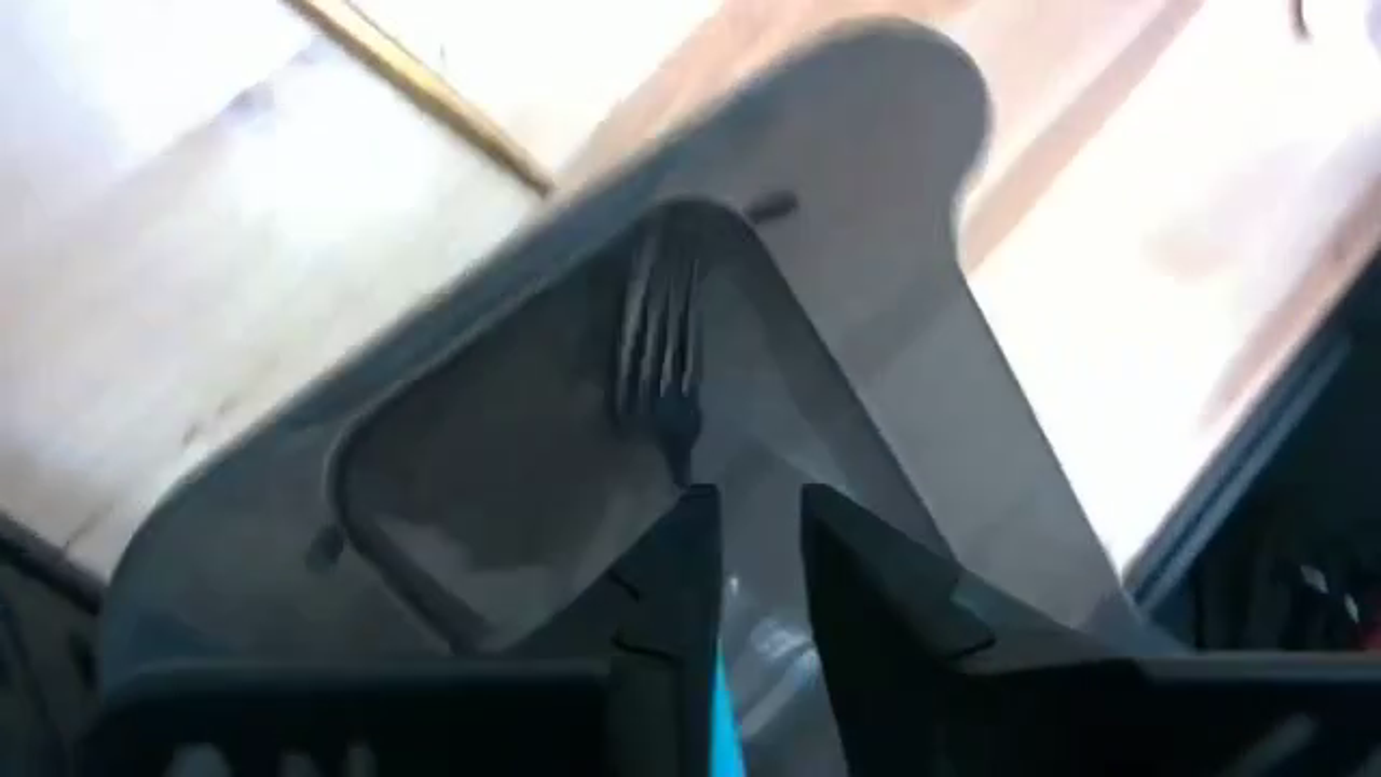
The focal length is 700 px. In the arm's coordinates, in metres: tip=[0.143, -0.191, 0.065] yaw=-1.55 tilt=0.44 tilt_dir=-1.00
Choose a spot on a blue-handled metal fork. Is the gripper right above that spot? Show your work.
Blue-handled metal fork: at (663, 355)
Going straight down, the gripper lands at: (629, 437)
Offset right in the image ~ 0.009 m
Offset up in the image ~ 0.021 m
Image right, in the arm's axes = (cos(yaw), sin(yaw)) = (cos(-1.55), sin(-1.55)) = (0.021, -1.000)
Image up, in the arm's axes = (-sin(yaw), cos(yaw)) = (1.000, 0.021)
Move = offset right * image right + offset up * image up = 0.009 * (0.021, -1.000) + 0.021 * (1.000, 0.021) = (0.021, -0.009) m
New position = tip + move = (0.143, -0.191) + (0.021, -0.009) = (0.164, -0.200) m
Distance to move = sqrt(0.021**2 + (-0.009)**2) = 0.023 m
Lined up (within 0.02 m)? 0.023 >= 0.02, so no
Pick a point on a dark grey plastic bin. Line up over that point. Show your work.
Dark grey plastic bin: at (866, 257)
Going straight down, the gripper lands at: (629, 437)
Offset right in the image ~ 0.068 m
Offset up in the image ~ 0.046 m
Image right, in the arm's axes = (cos(yaw), sin(yaw)) = (cos(-1.55), sin(-1.55)) = (0.021, -1.000)
Image up, in the arm's axes = (-sin(yaw), cos(yaw)) = (1.000, 0.021)
Move = offset right * image right + offset up * image up = 0.068 * (0.021, -1.000) + 0.046 * (1.000, 0.021) = (0.047, -0.067) m
New position = tip + move = (0.143, -0.191) + (0.047, -0.067) = (0.190, -0.258) m
Distance to move = sqrt(0.047**2 + (-0.067)**2) = 0.082 m
Lined up before the move (within 0.02 m)? 0.082 >= 0.02, so no
